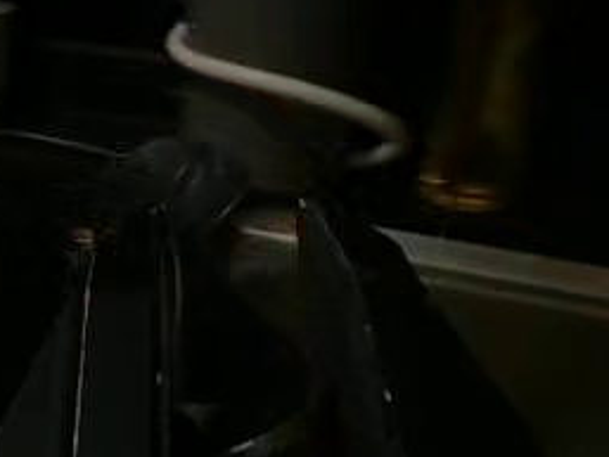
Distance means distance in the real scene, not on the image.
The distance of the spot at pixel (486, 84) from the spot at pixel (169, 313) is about 51.0 cm.
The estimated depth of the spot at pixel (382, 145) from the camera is 59.9 cm.
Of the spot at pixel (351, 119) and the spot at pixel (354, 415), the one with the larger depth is the spot at pixel (351, 119).
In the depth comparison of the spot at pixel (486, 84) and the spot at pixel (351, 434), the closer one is the spot at pixel (351, 434).
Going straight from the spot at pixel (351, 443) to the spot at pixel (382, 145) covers 52.4 cm.
